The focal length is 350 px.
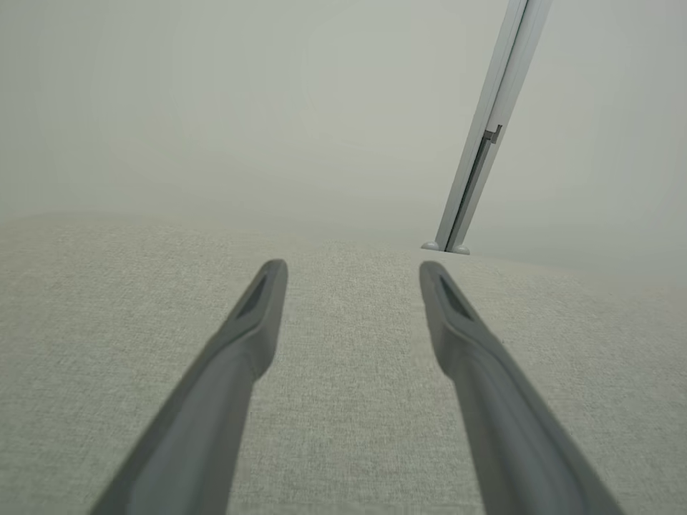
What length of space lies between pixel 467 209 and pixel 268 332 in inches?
28.15

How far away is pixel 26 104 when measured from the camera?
2.111ft

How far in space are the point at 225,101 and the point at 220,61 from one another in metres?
0.067

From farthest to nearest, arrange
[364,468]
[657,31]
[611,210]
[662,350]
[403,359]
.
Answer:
[611,210]
[657,31]
[662,350]
[403,359]
[364,468]

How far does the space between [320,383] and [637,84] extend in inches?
30.33

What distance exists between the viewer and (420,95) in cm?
61.5

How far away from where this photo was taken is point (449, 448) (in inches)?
8.19

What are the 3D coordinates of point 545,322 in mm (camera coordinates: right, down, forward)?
(198, 64, 331)

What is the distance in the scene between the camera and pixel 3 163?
0.700 m

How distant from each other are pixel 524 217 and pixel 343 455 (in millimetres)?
691

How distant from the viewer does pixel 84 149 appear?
0.683 m

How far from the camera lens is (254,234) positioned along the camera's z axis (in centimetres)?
42.6

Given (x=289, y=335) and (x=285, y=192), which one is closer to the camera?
(x=289, y=335)

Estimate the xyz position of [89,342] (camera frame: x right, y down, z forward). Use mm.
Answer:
(-174, 58, 247)

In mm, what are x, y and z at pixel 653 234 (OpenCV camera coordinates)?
(702, -50, 735)

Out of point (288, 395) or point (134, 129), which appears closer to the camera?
point (288, 395)

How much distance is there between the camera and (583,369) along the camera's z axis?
28.0 cm

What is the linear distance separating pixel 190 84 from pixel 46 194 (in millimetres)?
401

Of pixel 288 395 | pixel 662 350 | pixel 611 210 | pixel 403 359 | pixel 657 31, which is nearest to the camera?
pixel 288 395

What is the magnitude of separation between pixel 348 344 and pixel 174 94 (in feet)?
1.948

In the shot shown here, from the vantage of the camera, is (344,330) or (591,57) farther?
(591,57)

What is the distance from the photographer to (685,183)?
0.672 metres

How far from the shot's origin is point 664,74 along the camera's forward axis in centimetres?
57.5
